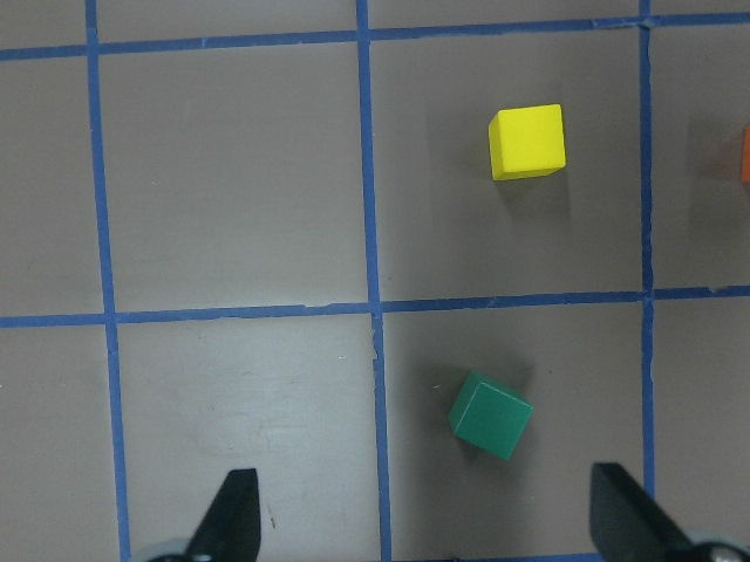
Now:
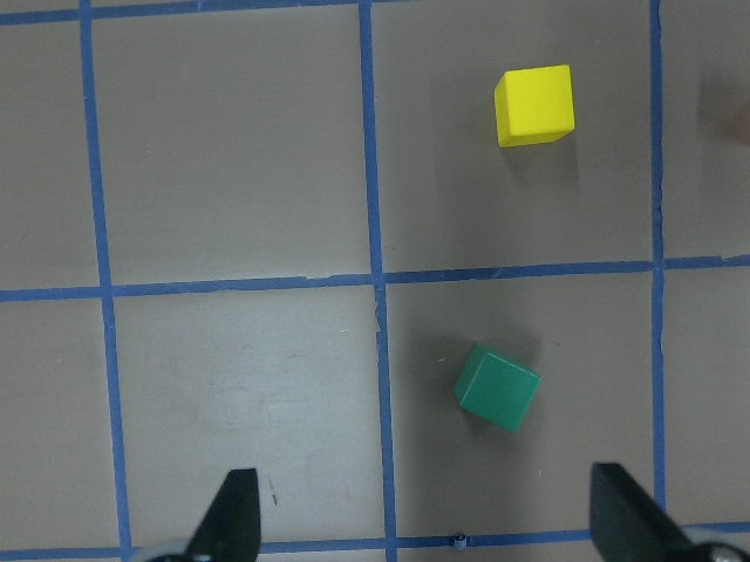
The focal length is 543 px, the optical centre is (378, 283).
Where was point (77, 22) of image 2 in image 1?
[85, 58]
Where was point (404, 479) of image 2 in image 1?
[400, 503]
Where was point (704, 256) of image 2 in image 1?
[693, 288]
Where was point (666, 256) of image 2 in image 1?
[655, 287]
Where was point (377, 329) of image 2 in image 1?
[374, 357]
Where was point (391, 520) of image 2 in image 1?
[387, 544]
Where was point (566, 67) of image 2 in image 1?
[557, 106]
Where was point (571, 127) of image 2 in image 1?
[562, 163]
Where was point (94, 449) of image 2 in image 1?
[96, 472]
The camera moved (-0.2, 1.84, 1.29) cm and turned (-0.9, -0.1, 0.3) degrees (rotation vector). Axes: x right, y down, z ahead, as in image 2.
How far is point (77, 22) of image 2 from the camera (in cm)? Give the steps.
Match in image 1: (85, 58)
Lens distortion: small
Corrected for the turn = (85, 58) rotated by (0.9, 0.1, -0.3) degrees = (83, 50)
Shift in y = 50 - 22 = 28 px
Pixels from centre = 50 - 283 = -233 px
Depth = (focal length * move down - pixels from centre * move ahead) / shift = (543 * 1.84 - (-233) * 1.29) / 28 = (999.12 - (-300.57)) / 28 = 1299.69 / 28 = 46.4 cm
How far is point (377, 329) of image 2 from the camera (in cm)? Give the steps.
Match in image 1: (374, 357)
Lens distortion: small
Corrected for the turn = (374, 357) rotated by (0.9, 0.1, -0.3) degrees = (375, 348)
Shift in y = 348 - 329 = 19 px
Pixels from centre = 348 - 283 = 65 px
Depth = (focal length * move down - pixels from centre * move ahead) / shift = (543 * 1.84 - 65 * 1.29) / 19 = (999.12 - 83.85) / 19 = 915.27 / 19 = 48.2 cm
